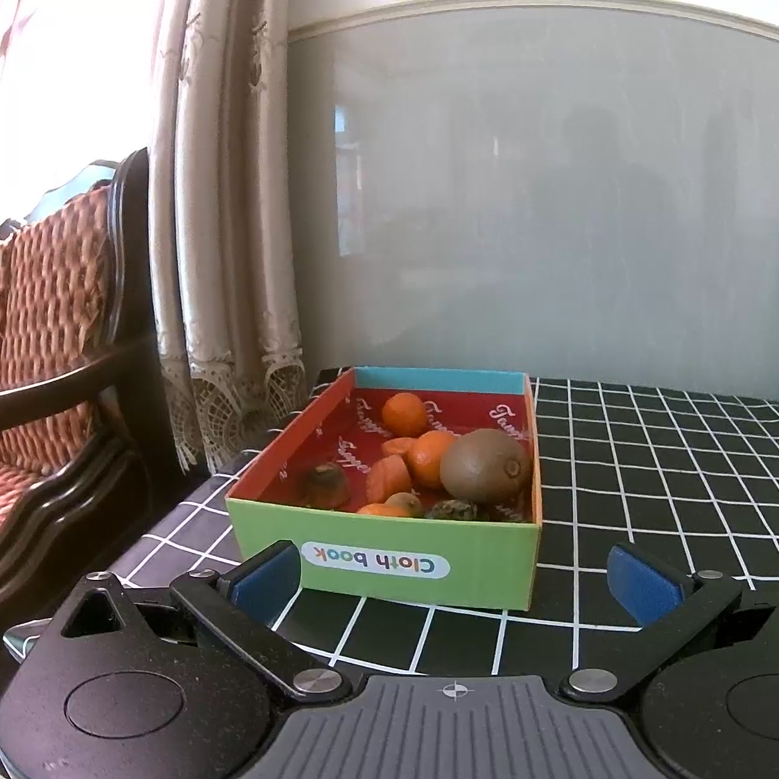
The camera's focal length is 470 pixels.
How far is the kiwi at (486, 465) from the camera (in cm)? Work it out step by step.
True size ≈ 4.6 cm
Edges: (479, 503), (494, 429)
Apparent size = sqrt((494 - 479)^2 + (503 - 429)^2) = 76 px
Depth = focal length * true size / apparent size = 470 * 4.6 / 76 = 28.4 cm
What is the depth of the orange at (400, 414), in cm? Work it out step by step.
True size ≈ 4.0 cm
Edges: (381, 414), (427, 414)
Apparent size = 427 - 381 = 46 px
Depth = focal length * true size / apparent size = 470 * 4.0 / 46 = 40.9 cm
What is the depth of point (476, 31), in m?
0.457
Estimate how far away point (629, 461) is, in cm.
39.4
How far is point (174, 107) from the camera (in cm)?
42.3
